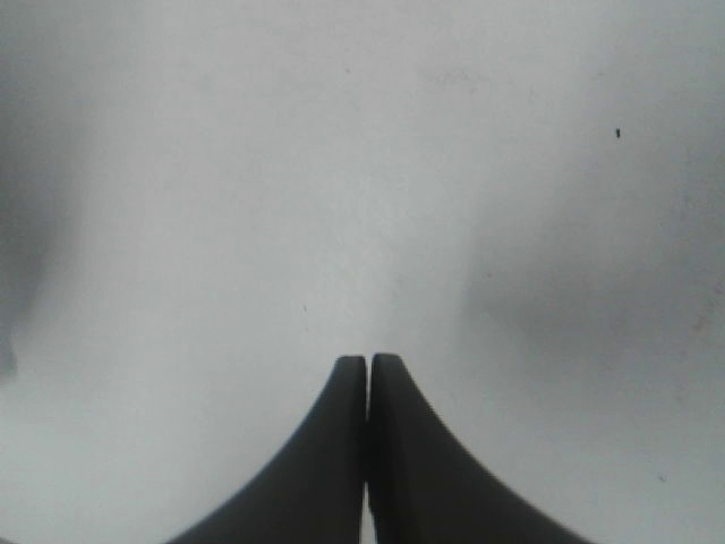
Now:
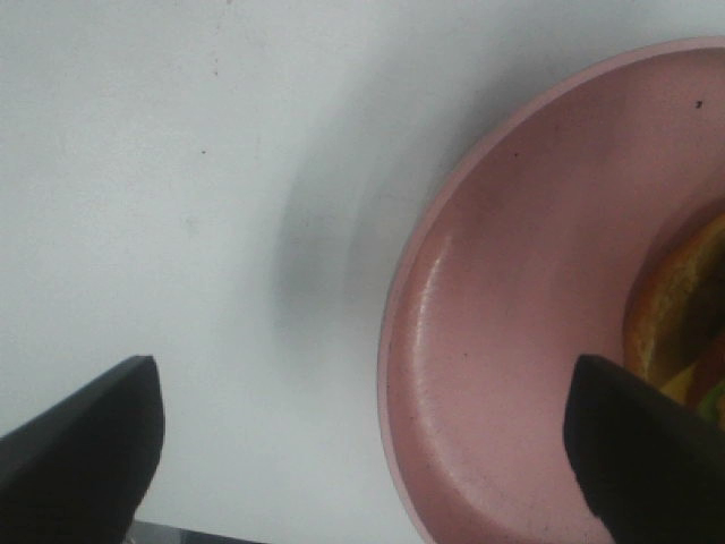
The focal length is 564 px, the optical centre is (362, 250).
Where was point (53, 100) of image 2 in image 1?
[515, 427]
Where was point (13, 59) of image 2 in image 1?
[478, 390]
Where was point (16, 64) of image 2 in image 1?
[481, 394]
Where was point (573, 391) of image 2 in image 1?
on the gripper
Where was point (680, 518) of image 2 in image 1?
on the gripper
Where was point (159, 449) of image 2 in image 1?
on the gripper
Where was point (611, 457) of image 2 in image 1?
on the gripper
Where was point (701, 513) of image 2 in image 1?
on the gripper
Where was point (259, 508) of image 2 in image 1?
out of view
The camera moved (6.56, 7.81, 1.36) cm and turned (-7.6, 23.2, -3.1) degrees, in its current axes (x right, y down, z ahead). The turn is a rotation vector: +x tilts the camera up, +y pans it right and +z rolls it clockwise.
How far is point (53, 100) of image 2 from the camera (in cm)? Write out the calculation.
In image 1: (515, 427)
Lens distortion: small
Without the rotation = (515, 427) rotated by (7.6, -23.2, 3.1) degrees = (274, 345)
Shift in y = 345 - 100 = 245 px
Pixels from centre = 345 - 250 = 95 px
Depth = (focal length · move down - pixels from centre · move ahead) / shift = (564 · 7.81 - 95 · 1.36) / 245 = (4404.84 - 129.2) / 245 = 4275.64 / 245 = 17.5 cm
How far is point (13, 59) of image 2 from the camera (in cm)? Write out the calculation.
In image 1: (478, 390)
Lens distortion: small
Without the rotation = (478, 390) rotated by (7.6, -23.2, 3.1) degrees = (241, 312)
Shift in y = 312 - 59 = 253 px
Pixels from centre = 312 - 250 = 62 px
Depth = (focal length · move down - pixels from centre · move ahead) / shift = (564 · 7.81 - 62 · 1.36) / 253 = (4404.84 - 84.32) / 253 = 4320.52 / 253 = 17.1 cm
